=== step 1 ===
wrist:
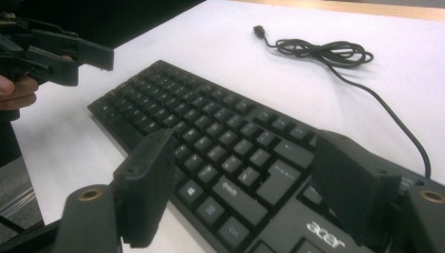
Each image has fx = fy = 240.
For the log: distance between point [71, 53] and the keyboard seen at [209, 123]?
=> ~17.6 cm.
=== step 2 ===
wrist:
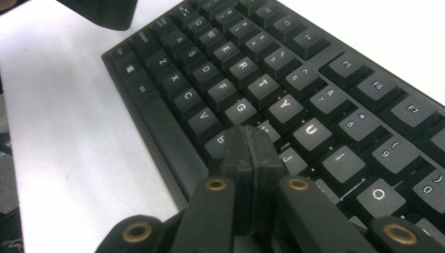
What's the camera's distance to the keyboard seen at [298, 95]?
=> ~12.7 cm.
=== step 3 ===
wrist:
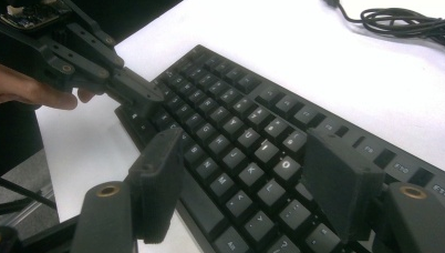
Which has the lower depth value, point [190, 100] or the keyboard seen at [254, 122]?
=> The keyboard seen at [254, 122].
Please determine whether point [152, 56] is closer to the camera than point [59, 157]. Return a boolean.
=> False
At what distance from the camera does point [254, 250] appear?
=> ~13.6 cm.
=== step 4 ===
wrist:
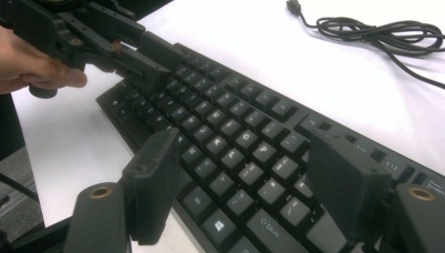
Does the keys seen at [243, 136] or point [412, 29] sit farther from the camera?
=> Point [412, 29].
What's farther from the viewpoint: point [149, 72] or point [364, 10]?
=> Point [364, 10].
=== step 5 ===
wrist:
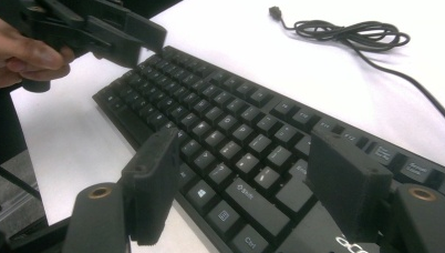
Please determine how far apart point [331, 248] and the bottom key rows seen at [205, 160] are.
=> ~10.0 cm.
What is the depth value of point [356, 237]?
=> ~7.2 cm.
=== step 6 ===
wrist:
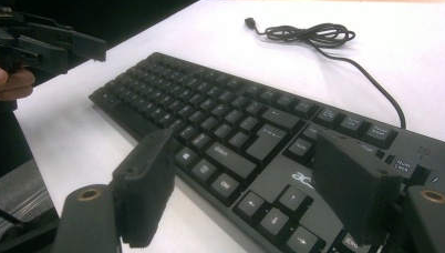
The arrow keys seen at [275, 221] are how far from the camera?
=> ~14.4 cm.
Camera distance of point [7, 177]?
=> ~127.8 cm.
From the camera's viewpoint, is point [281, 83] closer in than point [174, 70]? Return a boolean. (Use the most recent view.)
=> True
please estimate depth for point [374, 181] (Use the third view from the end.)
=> ~6.7 cm.
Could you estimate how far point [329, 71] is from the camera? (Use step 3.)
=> ~22.5 cm.
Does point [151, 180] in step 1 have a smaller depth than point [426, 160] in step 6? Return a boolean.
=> True
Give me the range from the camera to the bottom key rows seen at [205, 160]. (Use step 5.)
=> ~18.6 cm.
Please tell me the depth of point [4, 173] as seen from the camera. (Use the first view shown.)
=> ~123.9 cm.
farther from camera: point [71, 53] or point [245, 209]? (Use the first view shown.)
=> Point [71, 53].
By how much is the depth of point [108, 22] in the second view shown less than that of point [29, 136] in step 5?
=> 21.4 cm.
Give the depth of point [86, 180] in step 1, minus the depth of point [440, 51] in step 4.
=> 4.3 cm.
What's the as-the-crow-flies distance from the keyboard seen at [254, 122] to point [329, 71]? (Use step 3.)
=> ~9.7 cm.
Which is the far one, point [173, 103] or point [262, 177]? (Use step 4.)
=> Point [173, 103].
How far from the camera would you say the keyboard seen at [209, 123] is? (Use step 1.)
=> ~23.9 cm.
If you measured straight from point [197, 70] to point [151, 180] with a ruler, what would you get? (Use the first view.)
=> ~30.7 cm.
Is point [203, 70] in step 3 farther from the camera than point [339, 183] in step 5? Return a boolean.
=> True
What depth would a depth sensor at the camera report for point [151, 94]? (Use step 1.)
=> ~30.1 cm.
